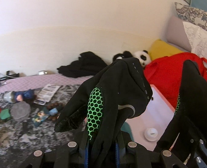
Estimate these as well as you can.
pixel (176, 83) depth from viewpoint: 48.6 centimetres.
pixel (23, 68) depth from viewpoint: 61.1 centimetres.
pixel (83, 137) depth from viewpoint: 7.9 centimetres.
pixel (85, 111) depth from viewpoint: 11.1 centimetres.
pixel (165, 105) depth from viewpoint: 39.5 centimetres.
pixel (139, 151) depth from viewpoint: 5.9 centimetres.
